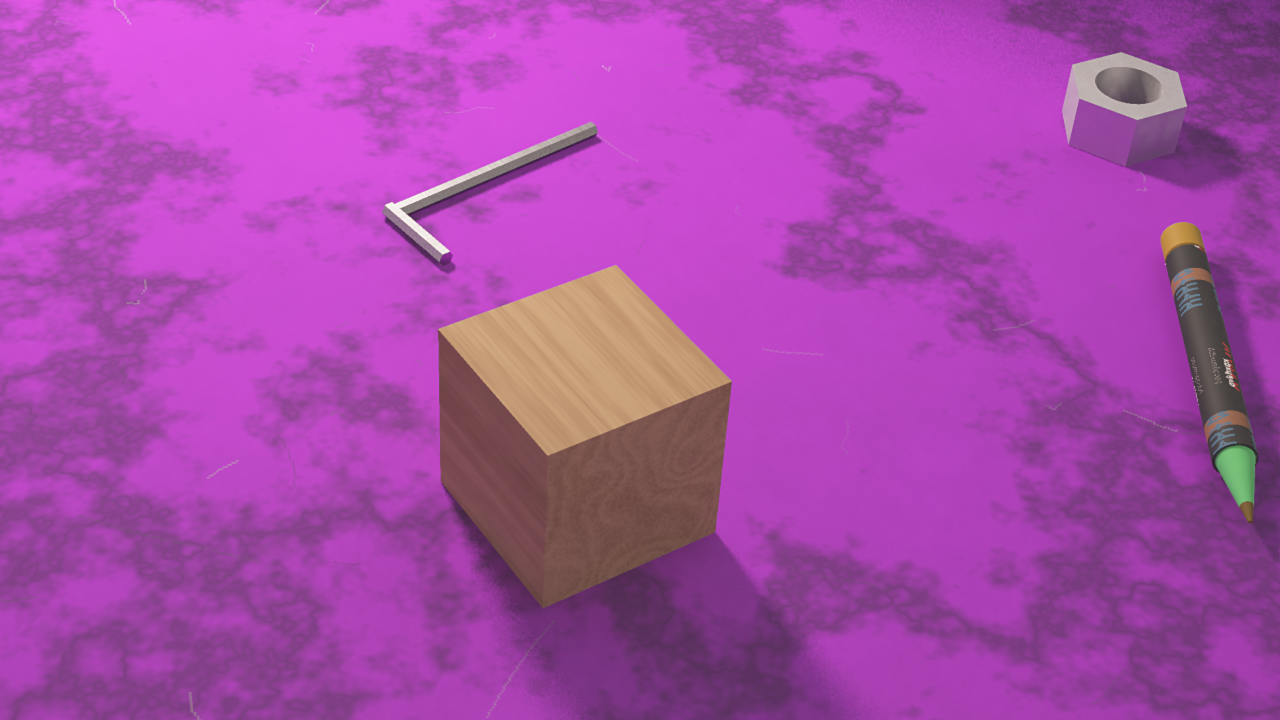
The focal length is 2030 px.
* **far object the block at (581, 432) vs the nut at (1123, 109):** The nut
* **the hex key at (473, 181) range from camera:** 22.7 inches
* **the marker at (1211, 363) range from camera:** 20.5 inches
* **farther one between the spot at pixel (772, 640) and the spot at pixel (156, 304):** The spot at pixel (156, 304)
